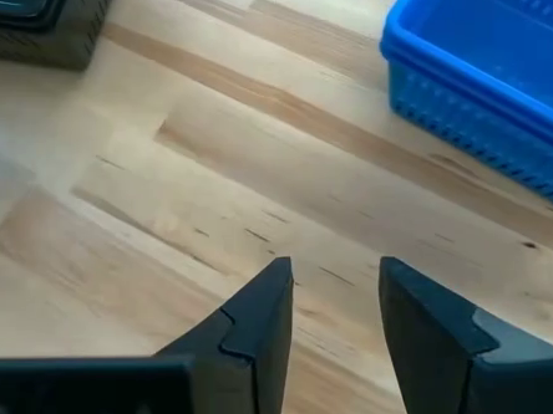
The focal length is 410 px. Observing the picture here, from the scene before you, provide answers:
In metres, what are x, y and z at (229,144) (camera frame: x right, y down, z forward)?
(-0.027, -0.036, 0.237)

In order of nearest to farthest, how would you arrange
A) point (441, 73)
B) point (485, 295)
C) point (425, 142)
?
point (441, 73) → point (485, 295) → point (425, 142)

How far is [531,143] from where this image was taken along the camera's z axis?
0.169 m

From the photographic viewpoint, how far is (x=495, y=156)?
0.673 ft

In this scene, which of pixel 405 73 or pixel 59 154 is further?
pixel 59 154

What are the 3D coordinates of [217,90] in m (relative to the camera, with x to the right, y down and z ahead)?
(-0.035, -0.071, 0.247)

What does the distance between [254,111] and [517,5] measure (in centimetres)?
18.1

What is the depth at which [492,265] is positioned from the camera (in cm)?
21.1

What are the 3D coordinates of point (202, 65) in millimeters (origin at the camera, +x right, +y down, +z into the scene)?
(-45, -88, 252)

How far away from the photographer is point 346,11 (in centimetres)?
25.9

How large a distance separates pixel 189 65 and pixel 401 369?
221 mm

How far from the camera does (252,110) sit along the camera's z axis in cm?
24.2

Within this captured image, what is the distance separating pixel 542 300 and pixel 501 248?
3.4cm

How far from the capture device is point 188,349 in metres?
0.060

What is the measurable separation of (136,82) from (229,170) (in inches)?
3.25

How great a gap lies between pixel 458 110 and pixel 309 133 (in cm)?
8.5

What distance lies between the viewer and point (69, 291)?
21.6 cm

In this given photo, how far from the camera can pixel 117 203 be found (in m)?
0.229

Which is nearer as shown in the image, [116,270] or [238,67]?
[116,270]

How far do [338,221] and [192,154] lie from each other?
9.2 centimetres

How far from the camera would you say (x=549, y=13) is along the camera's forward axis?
24.0cm

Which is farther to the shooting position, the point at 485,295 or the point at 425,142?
the point at 425,142

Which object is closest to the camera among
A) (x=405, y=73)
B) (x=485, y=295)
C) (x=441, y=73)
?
(x=441, y=73)
